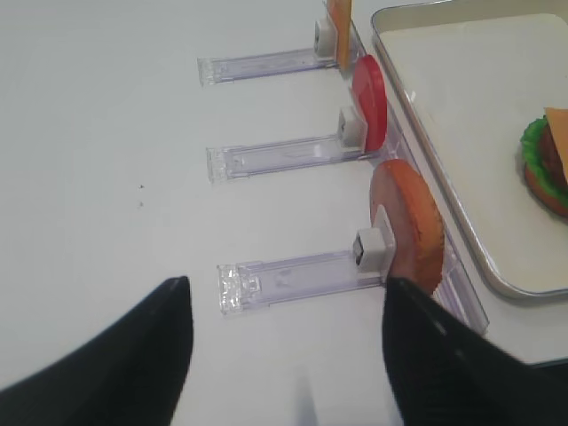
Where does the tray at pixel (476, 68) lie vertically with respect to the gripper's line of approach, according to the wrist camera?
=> 0.9 inches up.
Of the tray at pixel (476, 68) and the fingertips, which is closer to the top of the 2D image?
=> The tray at pixel (476, 68).
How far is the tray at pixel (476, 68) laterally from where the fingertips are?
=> 8.3 inches to the right.
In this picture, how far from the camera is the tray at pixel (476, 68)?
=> 18.8 inches.
